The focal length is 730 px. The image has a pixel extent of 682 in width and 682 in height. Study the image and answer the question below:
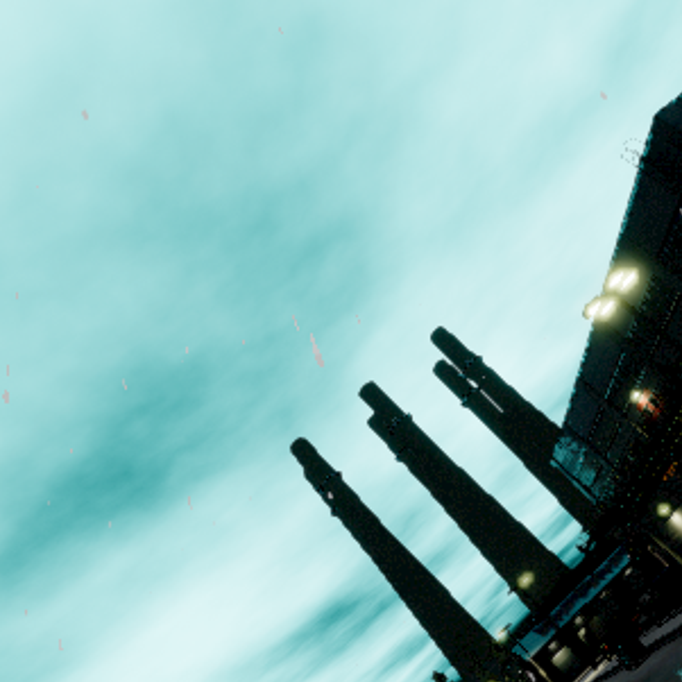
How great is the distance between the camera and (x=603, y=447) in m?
55.1

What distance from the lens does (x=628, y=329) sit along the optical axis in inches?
1667

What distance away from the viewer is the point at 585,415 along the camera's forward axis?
5405cm

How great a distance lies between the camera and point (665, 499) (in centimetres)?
3374

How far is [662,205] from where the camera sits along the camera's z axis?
33.8 metres

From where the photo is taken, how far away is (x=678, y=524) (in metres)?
34.2

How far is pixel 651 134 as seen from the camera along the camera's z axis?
31.6m
